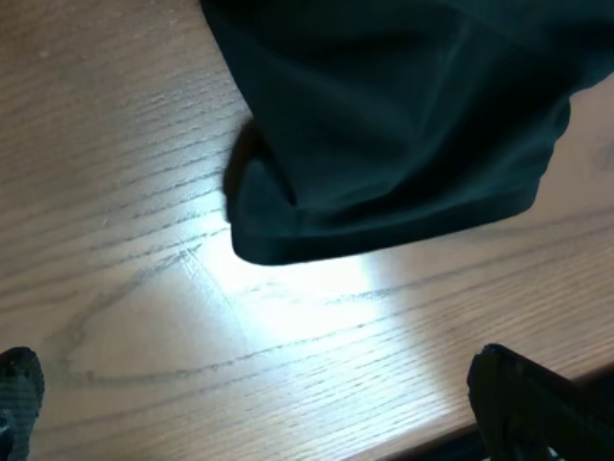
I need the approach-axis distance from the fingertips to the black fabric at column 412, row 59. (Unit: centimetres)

11 centimetres more.

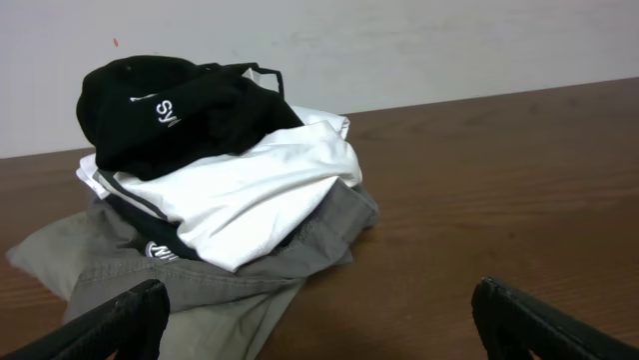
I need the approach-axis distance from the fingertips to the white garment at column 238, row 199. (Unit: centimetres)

15 centimetres more.

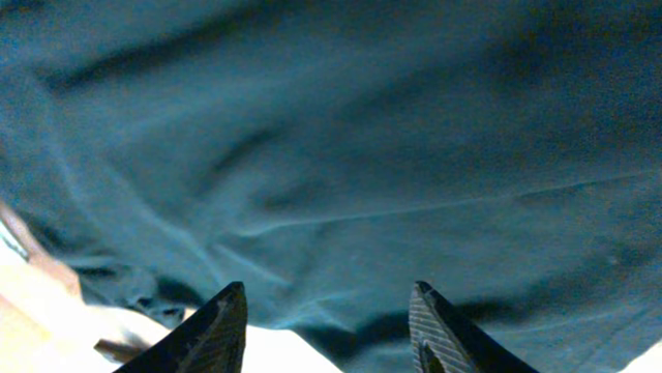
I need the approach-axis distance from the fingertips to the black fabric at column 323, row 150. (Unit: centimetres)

10 centimetres more.

